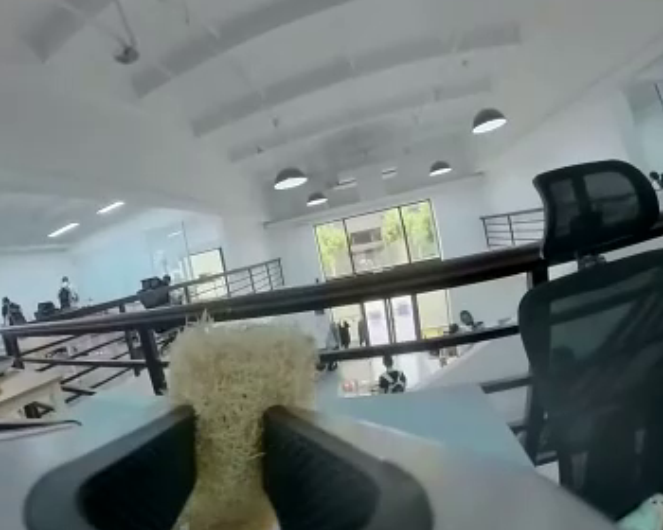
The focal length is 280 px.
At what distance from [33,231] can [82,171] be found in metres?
3.40

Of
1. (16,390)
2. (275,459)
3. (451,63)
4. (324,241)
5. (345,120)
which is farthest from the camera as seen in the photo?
(324,241)

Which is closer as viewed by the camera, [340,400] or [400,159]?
[340,400]

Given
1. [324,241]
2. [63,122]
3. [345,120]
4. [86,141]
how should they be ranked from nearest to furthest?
[63,122] → [86,141] → [345,120] → [324,241]

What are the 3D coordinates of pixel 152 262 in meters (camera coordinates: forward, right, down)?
(4.867, -3.539, -0.051)

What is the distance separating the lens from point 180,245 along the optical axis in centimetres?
498.2

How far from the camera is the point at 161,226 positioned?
16.187ft

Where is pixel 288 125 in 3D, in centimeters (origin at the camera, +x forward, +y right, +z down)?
(488.5, -66.5, -255.9)

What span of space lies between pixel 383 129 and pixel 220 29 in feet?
13.03

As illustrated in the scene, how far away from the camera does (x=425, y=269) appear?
33.35 inches

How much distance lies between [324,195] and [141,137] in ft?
14.11

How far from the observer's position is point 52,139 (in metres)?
1.72

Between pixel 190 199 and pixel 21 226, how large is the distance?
3.61m

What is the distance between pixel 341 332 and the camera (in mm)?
7497

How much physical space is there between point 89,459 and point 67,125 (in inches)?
140.06

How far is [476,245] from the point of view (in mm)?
6526

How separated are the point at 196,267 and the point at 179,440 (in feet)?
18.31

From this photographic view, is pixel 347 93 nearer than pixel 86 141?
No

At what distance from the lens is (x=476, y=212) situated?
6.56 meters

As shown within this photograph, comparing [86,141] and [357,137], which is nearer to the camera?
[86,141]

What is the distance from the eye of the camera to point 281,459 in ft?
0.27

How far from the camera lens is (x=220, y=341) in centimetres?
9.3

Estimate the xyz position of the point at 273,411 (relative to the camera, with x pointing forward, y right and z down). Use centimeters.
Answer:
(9.0, -1.7, 5.0)
